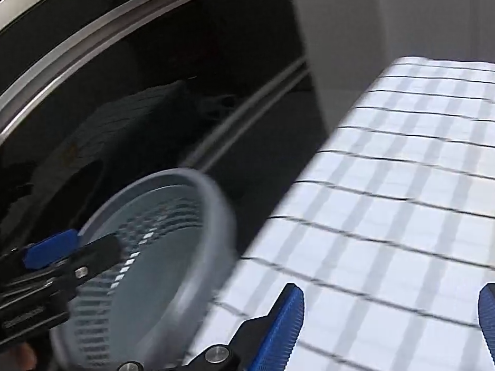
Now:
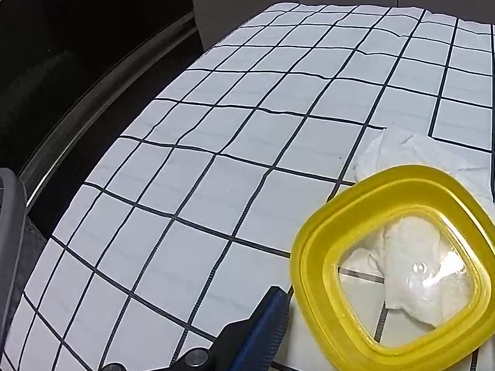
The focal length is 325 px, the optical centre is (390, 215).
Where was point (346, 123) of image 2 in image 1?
out of view
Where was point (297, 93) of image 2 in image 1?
[456, 129]
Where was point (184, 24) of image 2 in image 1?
[298, 66]
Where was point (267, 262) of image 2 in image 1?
[476, 224]
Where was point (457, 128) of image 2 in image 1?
out of view
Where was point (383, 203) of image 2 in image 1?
out of view
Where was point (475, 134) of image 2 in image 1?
out of view
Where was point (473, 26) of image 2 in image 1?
out of view
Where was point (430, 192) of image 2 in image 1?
out of view
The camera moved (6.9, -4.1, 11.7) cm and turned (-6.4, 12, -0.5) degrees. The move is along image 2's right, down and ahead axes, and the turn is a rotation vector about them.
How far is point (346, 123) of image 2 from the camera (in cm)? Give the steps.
Match in image 1: out of view, so can't triangulate
Estimated depth ≈ 19.3 cm
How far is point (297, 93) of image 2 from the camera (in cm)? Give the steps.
Match in image 1: (456, 129)
Lens distortion: too large to triangulate
Estimated depth ≈ 21.1 cm
